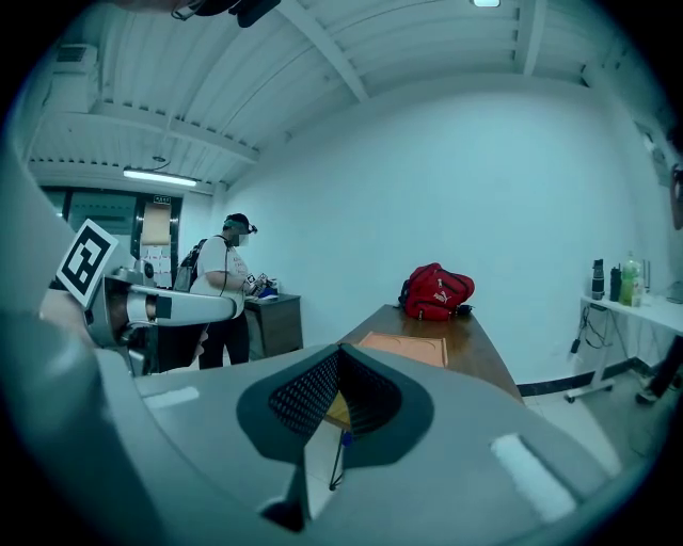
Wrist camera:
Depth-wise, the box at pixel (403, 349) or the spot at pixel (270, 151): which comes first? the box at pixel (403, 349)
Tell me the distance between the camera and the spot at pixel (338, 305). 1.39 m
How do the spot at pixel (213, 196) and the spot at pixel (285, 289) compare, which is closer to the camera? the spot at pixel (285, 289)
